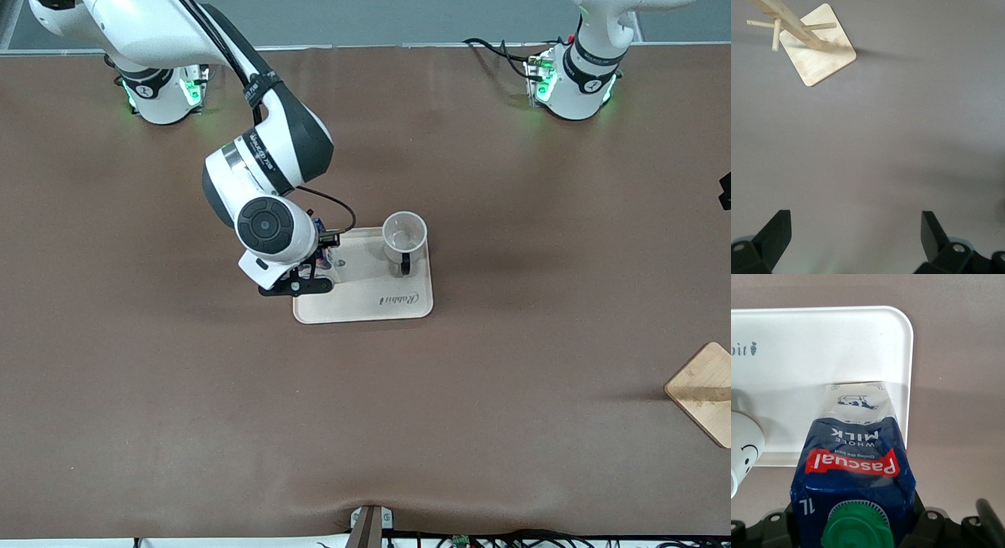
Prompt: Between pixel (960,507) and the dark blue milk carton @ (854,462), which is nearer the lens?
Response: The dark blue milk carton @ (854,462) is nearer.

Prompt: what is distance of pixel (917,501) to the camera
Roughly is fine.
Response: Around 126 millimetres.

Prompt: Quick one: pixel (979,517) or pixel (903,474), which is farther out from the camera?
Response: Pixel (903,474) is the more distant one.

